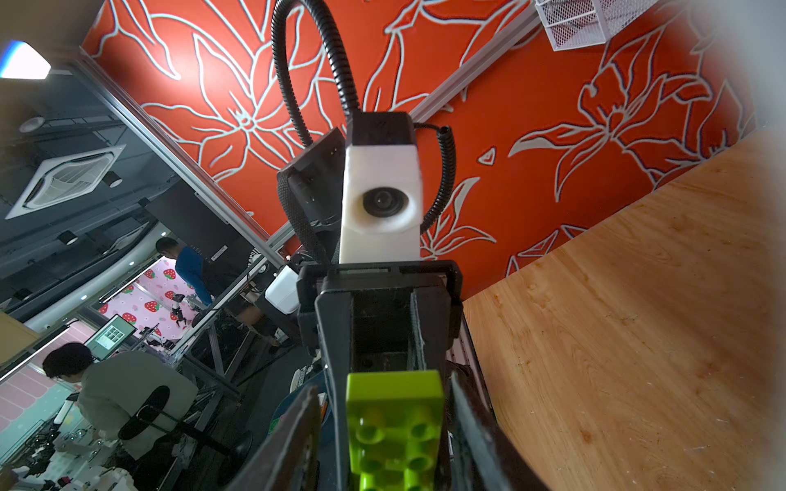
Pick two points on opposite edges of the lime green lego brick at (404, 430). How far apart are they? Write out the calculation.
True span ~ 2.8 cm
Endpoints: (348, 430), (441, 430)
Apparent span = 441 - 348 = 93 px
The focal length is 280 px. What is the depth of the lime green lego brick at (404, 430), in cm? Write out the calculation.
Depth = focal length * true span / apparent span = 280 * 2.8 / 93 = 8.4 cm
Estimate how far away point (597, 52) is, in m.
0.53
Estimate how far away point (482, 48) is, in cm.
51.9
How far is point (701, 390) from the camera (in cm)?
34.5
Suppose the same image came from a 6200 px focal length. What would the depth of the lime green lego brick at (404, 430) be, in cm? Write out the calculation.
Depth = focal length * true span / apparent span = 6200 * 2.8 / 93 = 186.7 cm
